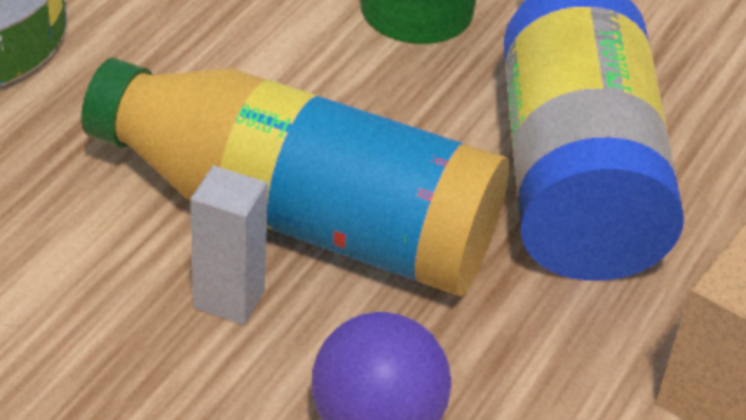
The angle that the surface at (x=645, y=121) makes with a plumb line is 58 deg.
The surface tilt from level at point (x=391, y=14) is 88 deg.
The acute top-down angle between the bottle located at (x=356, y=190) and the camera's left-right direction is 23 deg.
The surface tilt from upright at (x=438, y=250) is 17 deg.
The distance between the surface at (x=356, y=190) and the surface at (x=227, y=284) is 2 inches.
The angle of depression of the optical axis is 45 deg.
